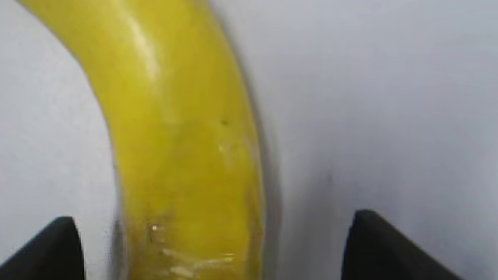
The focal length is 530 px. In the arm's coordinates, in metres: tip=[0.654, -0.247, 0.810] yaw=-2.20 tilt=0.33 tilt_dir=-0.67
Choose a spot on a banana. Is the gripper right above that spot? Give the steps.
Banana: at (182, 157)
Going straight down, the gripper lands at: (216, 260)
Offset right in the image: about -0.008 m
Offset up in the image: about 0.024 m
Image right, in the arm's axes = (cos(yaw), sin(yaw)) = (cos(-2.20), sin(-2.20)) = (-0.589, -0.808)
Image up, in the arm's axes = (-sin(yaw), cos(yaw)) = (0.808, -0.589)
Move = offset right * image right + offset up * image up = -0.008 * (-0.589, -0.808) + 0.024 * (0.808, -0.589) = (0.024, -0.008) m
Goal = tip + move = (0.654, -0.247) + (0.024, -0.008) = (0.678, -0.255) m
Length of the move = sqrt(0.024^2 + (-0.008)^2) = 0.025 m
Lined up (within 0.02 m)? 0.025 >= 0.02, so no
